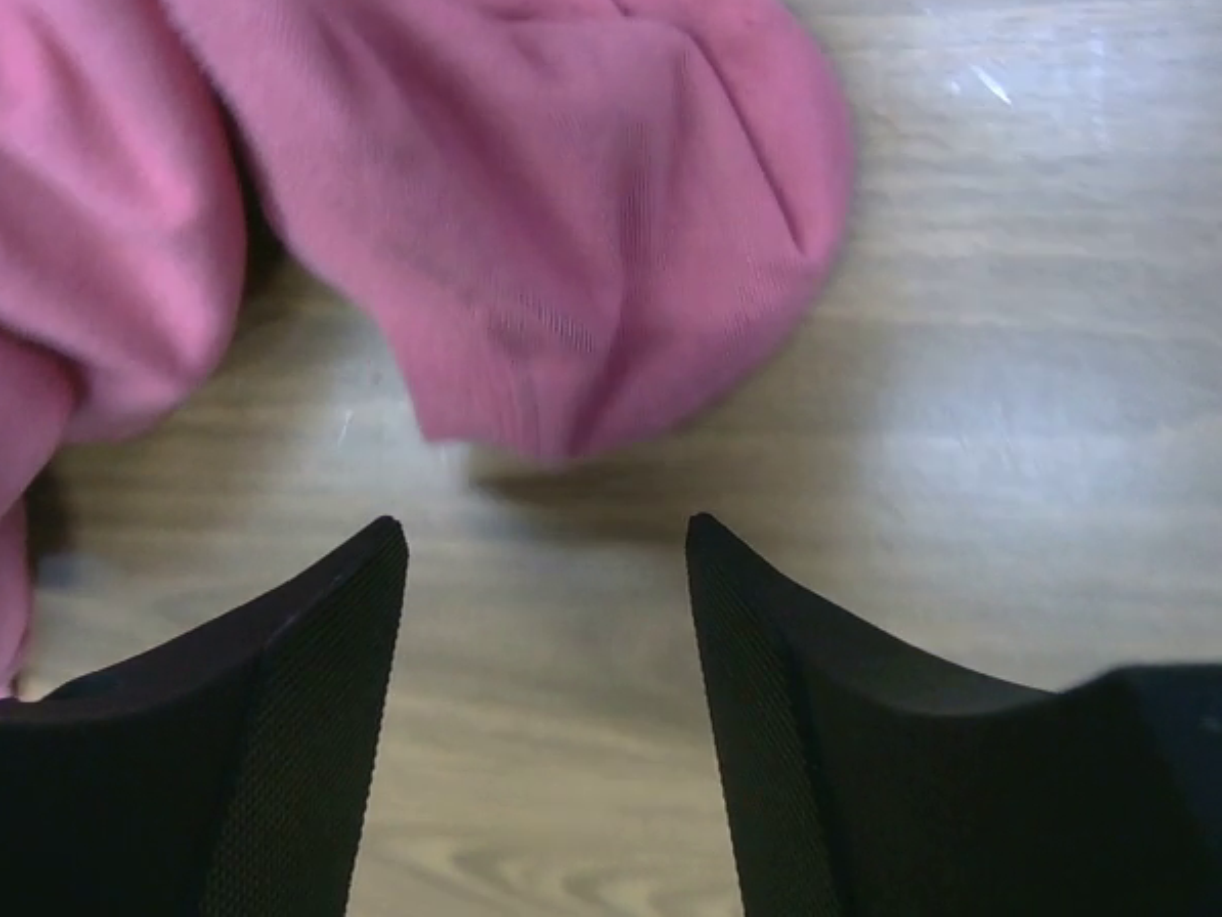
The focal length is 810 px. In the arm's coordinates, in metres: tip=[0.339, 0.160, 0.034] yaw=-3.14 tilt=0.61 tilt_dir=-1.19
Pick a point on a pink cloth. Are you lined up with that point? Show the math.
Pink cloth: pixel (559, 150)
Going straight down, the gripper lands at: (566, 500)
Error right in the image ≈ 0.006 m
Error up in the image ≈ 0.066 m
Image right, in the arm's axes = (cos(yaw), sin(yaw)) = (cos(-3.14), sin(-3.14)) = (-1.000, -0.002)
Image up, in the arm's axes = (-sin(yaw), cos(yaw)) = (0.002, -1.000)
Move = error right * image right + error up * image up = 0.006 * (-1.000, -0.002) + 0.066 * (0.002, -1.000) = (-0.006, -0.066) m
Target = tip + move = (0.339, 0.160) + (-0.006, -0.066) = (0.333, 0.094) m
Distance to move = sqrt((-0.006)^2 + (-0.066)^2) = 0.066 m
Lined up (within 0.02 m)? 0.066 >= 0.02, so no
